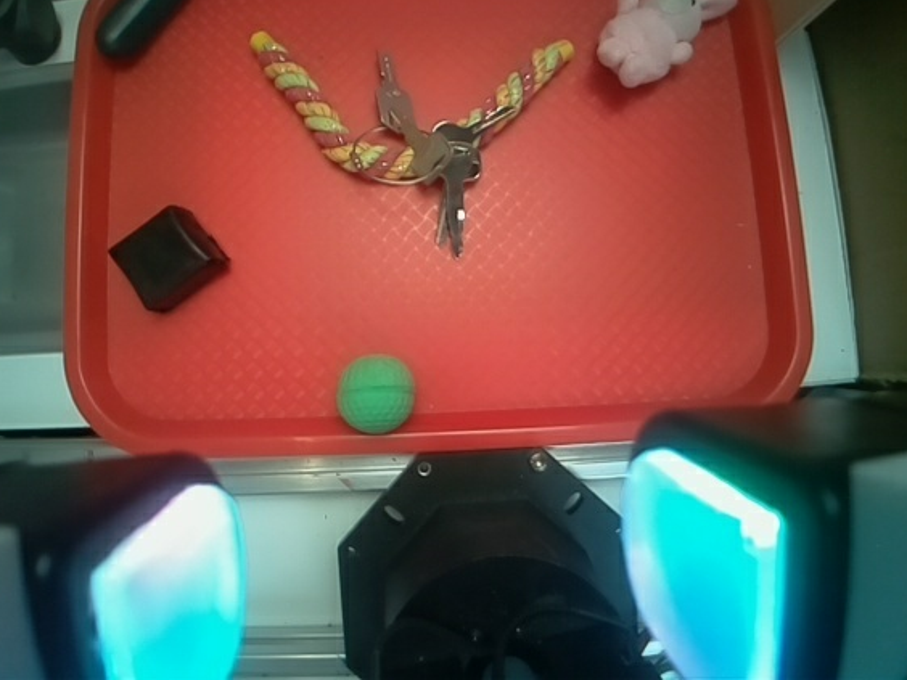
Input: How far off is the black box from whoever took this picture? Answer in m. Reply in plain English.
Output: Close to 0.278 m.
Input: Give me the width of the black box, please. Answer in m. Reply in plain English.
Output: Maybe 0.049 m.
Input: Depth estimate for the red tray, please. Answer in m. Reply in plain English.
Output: Close to 0.292 m.
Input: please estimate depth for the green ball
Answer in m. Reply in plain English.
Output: It's about 0.263 m away.
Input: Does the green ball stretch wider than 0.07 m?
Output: No.
